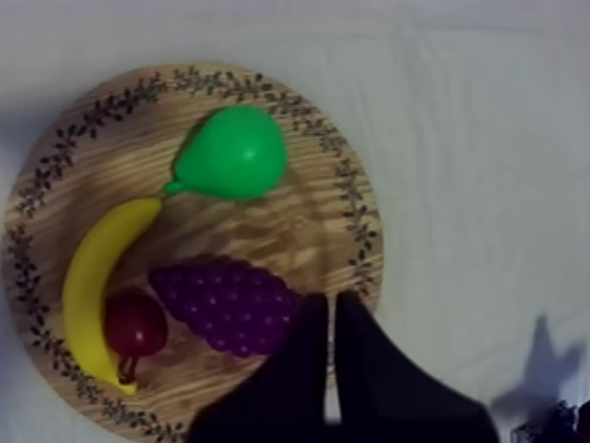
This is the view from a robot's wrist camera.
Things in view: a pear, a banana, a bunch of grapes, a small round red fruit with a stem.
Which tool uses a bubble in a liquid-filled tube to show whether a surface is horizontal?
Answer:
A spirit level
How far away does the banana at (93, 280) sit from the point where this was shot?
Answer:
Estimated at 31.9cm.
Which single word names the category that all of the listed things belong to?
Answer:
Fruit
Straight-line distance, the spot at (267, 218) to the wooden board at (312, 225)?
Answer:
I'd say 4.1cm.
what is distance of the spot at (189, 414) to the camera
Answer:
Somewhere near 37.4cm.
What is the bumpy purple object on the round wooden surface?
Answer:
A toy bunch of grapes
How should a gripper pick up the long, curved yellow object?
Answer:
Close the fingers gently across its narrow width near the middle, then lift straight up.
